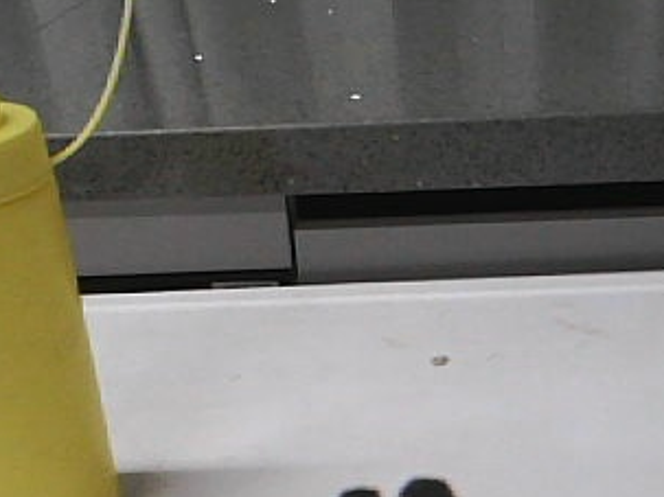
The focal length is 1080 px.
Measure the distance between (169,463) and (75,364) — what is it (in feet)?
0.391

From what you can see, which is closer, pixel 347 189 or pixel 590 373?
pixel 590 373

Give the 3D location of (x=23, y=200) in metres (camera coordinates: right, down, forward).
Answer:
(-0.092, -0.014, 0.331)

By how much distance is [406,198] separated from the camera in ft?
2.002

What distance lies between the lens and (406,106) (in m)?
0.587

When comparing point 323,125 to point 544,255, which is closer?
point 323,125

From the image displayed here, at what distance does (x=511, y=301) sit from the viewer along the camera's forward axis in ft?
1.871

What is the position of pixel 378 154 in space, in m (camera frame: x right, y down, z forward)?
(0.024, -0.050, 0.569)

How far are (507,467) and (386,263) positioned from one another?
7.91 inches

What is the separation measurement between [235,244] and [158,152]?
72mm

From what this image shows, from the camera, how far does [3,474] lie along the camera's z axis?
35.8 cm

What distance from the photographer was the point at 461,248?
1.992 ft

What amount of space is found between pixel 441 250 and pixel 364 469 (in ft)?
0.638

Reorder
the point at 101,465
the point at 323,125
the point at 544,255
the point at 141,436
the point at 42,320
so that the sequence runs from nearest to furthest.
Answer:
the point at 42,320
the point at 101,465
the point at 141,436
the point at 323,125
the point at 544,255

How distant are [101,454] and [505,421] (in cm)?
17.7

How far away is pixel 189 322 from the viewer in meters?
0.580

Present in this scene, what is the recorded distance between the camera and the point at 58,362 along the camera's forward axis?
13.64 inches

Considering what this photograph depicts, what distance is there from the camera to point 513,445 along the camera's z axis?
44.8 centimetres

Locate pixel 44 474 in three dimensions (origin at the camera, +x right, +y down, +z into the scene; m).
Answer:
(-0.094, 0.074, 0.361)

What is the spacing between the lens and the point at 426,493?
106 millimetres

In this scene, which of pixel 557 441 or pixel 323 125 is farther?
pixel 323 125

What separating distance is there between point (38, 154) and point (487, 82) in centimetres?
34.2

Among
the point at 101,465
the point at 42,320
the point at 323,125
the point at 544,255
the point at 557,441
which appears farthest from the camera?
the point at 544,255
